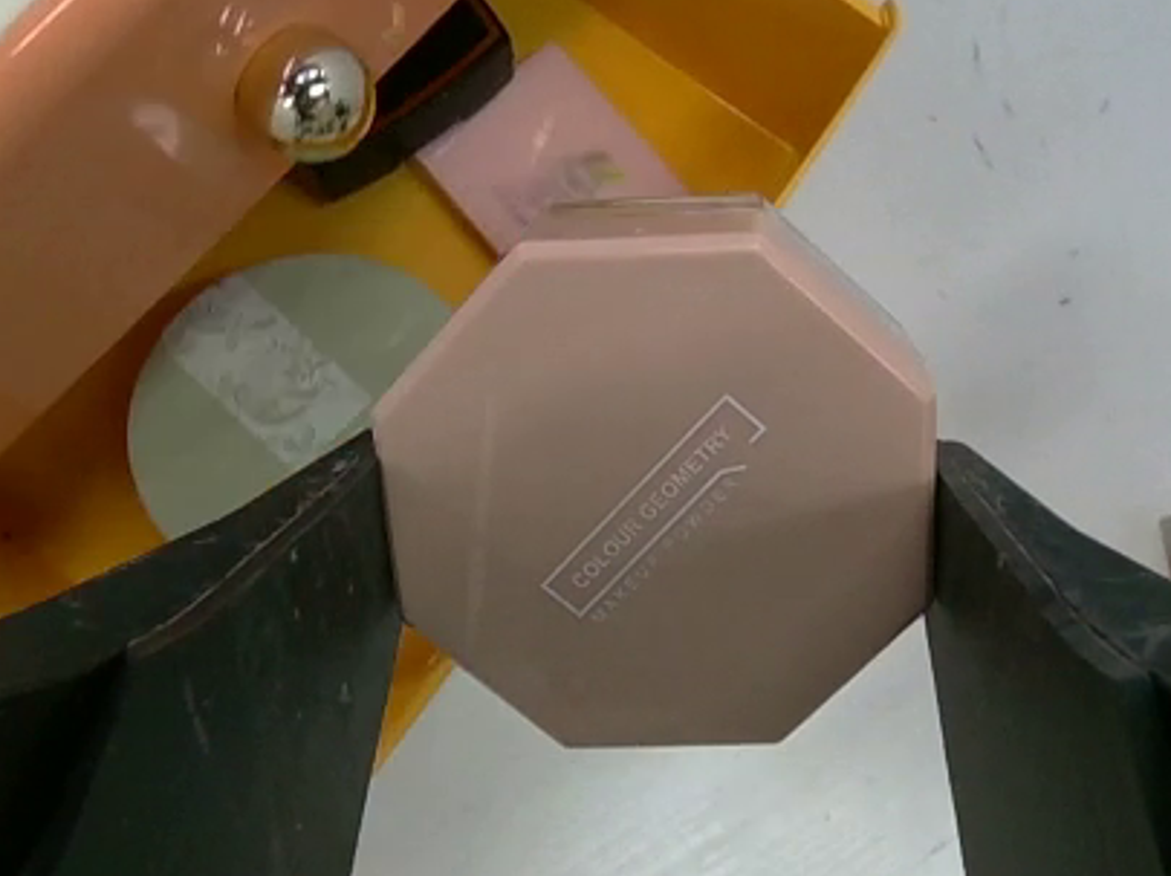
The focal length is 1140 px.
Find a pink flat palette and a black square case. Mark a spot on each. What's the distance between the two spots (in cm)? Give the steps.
Pink flat palette: at (550, 151), depth ≈ 30.8 cm
Black square case: at (397, 105), depth ≈ 28.2 cm
Difference across the image ≈ 3.6 cm
Depth difference = 30.8 − 28.2 = 2.6 cm
Distance = √(difference across the image² + depth difference²) = √(3.6² + 2.6²) = 4.4 cm
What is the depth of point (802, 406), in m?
0.12
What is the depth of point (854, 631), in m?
0.13
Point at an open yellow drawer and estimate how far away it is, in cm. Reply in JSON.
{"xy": [758, 36], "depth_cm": 29.9}
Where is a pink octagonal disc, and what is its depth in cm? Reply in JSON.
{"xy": [649, 469], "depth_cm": 12.7}
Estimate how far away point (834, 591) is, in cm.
13.1
